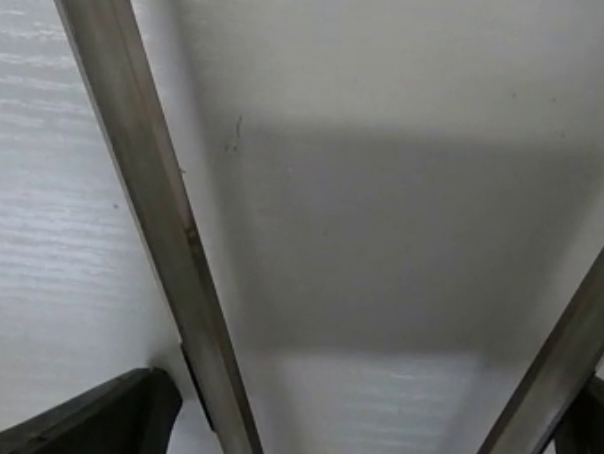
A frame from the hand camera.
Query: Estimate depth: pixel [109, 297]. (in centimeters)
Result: 14.4cm
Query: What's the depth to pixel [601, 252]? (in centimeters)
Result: 13.2cm
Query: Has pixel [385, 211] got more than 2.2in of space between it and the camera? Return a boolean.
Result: true
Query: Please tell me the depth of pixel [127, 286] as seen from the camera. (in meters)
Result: 0.143m
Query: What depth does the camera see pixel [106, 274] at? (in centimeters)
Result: 14.2cm
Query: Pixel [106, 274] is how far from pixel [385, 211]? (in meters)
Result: 0.056m
